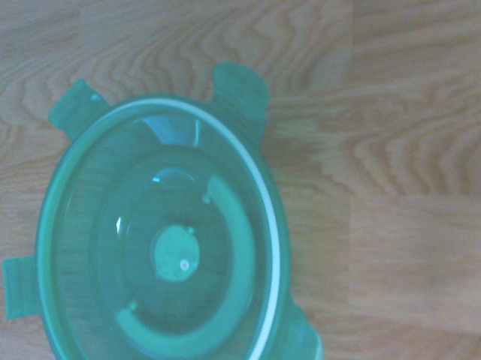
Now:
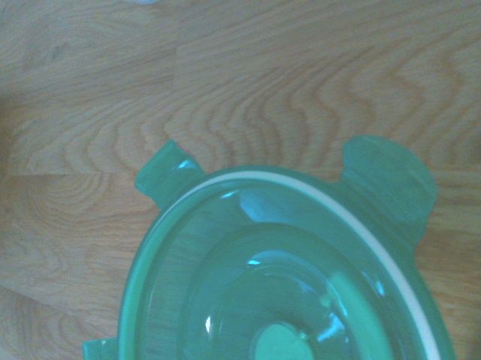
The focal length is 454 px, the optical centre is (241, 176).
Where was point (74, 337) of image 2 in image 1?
out of view
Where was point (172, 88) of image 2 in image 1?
[77, 45]
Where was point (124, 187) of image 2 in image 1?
[33, 136]
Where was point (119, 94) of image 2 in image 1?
[25, 53]
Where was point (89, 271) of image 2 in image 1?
[0, 216]
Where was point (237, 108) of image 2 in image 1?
[135, 59]
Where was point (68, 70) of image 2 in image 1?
out of view
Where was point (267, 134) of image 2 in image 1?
[161, 79]
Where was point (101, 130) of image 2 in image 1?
[7, 86]
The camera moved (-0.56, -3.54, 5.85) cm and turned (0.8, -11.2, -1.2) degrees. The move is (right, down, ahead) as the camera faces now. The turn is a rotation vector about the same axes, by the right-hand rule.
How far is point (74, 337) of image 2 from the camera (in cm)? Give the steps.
Same point in image 1: out of view, so can't triangulate
Depth ≈ 32.8 cm
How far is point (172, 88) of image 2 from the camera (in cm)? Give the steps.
Same point in image 1: (77, 45)
Lens distortion: small
Without the rotation = (77, 45) rotated by (-0.8, 11.2, 1.2) degrees = (175, 56)
Parallax in y = 56 - 88 = -32 px
Pixels from centre = 56 - 176 = -120 px
Depth = (focal length · move down - pixels from centre · move ahead) / parallax = (454 · (-3.54) - (-120) · 5.85) / (-32) = (-1607.16 - (-702)) / (-32) = -905.16 / (-32) = 28.3 cm
